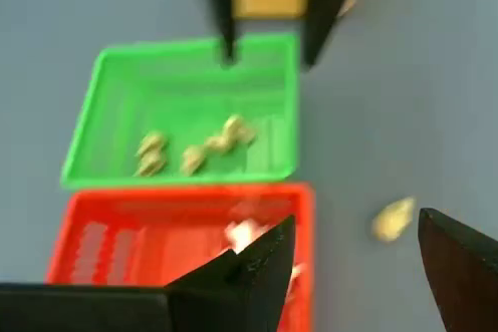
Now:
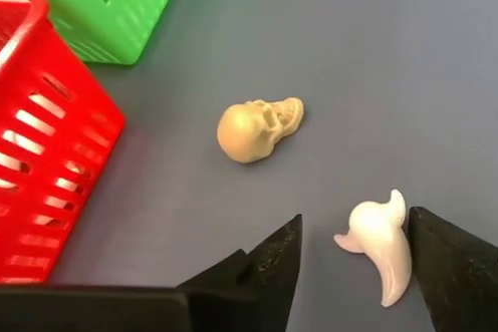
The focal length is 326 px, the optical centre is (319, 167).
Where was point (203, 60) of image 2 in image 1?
[324, 178]
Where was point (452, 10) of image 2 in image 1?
[463, 128]
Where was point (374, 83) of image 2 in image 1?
[435, 179]
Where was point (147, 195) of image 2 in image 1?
[326, 272]
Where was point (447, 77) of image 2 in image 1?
[473, 170]
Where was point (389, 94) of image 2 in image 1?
[446, 185]
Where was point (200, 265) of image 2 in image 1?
[378, 304]
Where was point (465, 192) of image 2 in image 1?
out of view
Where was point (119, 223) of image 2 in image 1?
[317, 292]
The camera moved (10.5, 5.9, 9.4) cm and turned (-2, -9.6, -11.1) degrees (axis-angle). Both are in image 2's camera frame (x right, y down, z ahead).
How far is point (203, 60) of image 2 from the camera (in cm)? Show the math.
Match in image 1: (324, 178)
Lens distortion: small
Without the rotation = (324, 178) rotated by (2, 9.6, 11.1) degrees = (378, 173)
Shift in x = 378 − 203 = 175 px
Pixels from centre = 378 − 319 = 59 px
Depth = (focal length × move right − pixels from centre × move ahead) ÷ shift = (326 × 10.5 − 59 × 9.4) ÷ 175 = (3423 − 554.6) ÷ 175 = 2868.4 ÷ 175 = 16.4 cm
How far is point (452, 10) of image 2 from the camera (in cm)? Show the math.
Match in image 1: (463, 128)
Lens distortion: small
Without the rotation = (463, 128) rotated by (2, 9.6, 11.1) degrees = (541, 149)
Shift in y = 149 − 10 = 139 px
Pixels from centre = 149 − 167 = -18 px
Depth = (focal length × move down − pixels from centre × move ahead) ÷ shift = (326 × 5.9 − (-18) × 9.4) ÷ 139 = (1923.4 − (-169.2)) ÷ 139 = 2092.6 ÷ 139 = 15.1 cm
